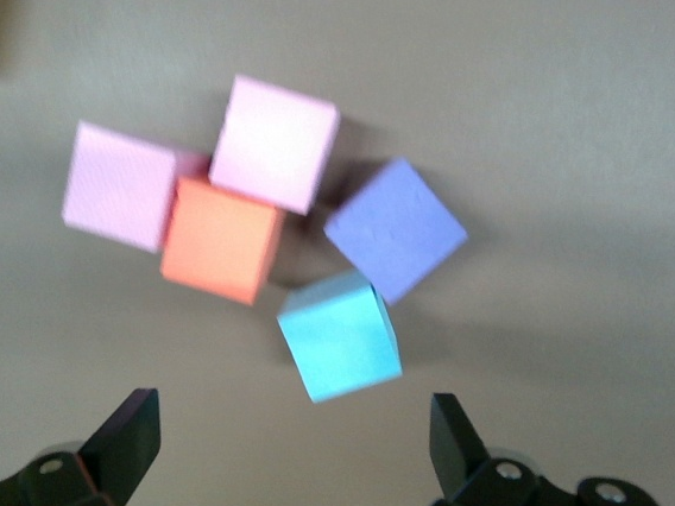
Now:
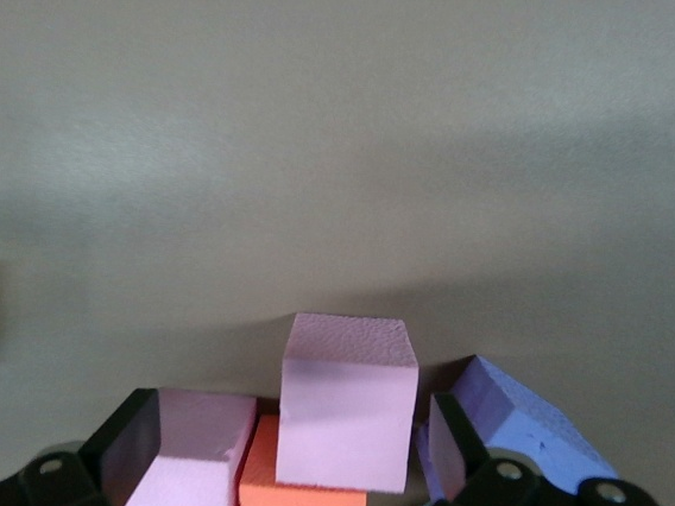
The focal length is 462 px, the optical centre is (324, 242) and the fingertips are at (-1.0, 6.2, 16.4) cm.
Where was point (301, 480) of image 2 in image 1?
[229, 183]
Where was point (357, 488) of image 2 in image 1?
[270, 200]
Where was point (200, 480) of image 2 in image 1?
[150, 161]
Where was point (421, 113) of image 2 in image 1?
out of view
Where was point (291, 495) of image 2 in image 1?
[219, 197]
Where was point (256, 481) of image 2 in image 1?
[192, 178]
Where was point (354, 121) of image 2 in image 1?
out of view
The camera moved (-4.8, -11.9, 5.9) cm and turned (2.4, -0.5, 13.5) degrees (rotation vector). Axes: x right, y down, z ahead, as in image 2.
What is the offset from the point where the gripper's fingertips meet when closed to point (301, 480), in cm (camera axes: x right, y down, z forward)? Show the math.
Match in image 1: (229, 183)
Lens distortion: small
Corrected for the turn = (229, 183) rotated by (-2.4, 0.5, -13.5) degrees = (225, 226)
Disparity in y = 226 - 480 = -254 px
Pixels from centre = 226 - 242 = -16 px
Depth = (focal length * move down - pixels from centre * move ahead) / disparity = (462 * (-11.9) - (-16) * 5.9) / (-254) = (-5497.8 - (-94.4)) / (-254) = -5403.4 / (-254) = 21.3 cm
Right of the camera = (x - centre x) * depth / focal length = (301 - 324) * 21.3 / 462 = -1.1 cm
Down from the camera = (y - centre y) * depth / focal length = (480 - 242) * 21.3 / 462 = 11.0 cm
From the fingertips = (right, down, depth) - fingertips = (-1.1, 11.0, 21.3) - (-1.0, 6.2, 16.4) = (-0.1, 4.8, 4.9) cm
If I closed now, would that point be between the fingertips? no
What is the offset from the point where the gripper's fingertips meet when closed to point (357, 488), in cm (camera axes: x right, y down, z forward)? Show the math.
Match in image 1: (270, 200)
Lens distortion: small
Corrected for the turn = (270, 200) rotated by (-2.4, 0.5, -13.5) degrees = (268, 233)
Disparity in y = 233 - 488 = -255 px
Pixels from centre = 233 - 242 = -9 px
Depth = (focal length * move down - pixels from centre * move ahead) / disparity = (462 * (-11.9) - (-9) * 5.9) / (-255) = (-5497.8 - (-53.1)) / (-255) = -5444.7 / (-255) = 21.4 cm
Right of the camera = (x - centre x) * depth / focal length = (357 - 324) * 21.4 / 462 = 1.5 cm
Down from the camera = (y - centre y) * depth / focal length = (488 - 242) * 21.4 / 462 = 11.4 cm
From the fingertips = (right, down, depth) - fingertips = (1.5, 11.4, 21.4) - (-1.0, 6.2, 16.4) = (2.5, 5.2, 5.0) cm
If I closed now, would that point be between the fingertips? no
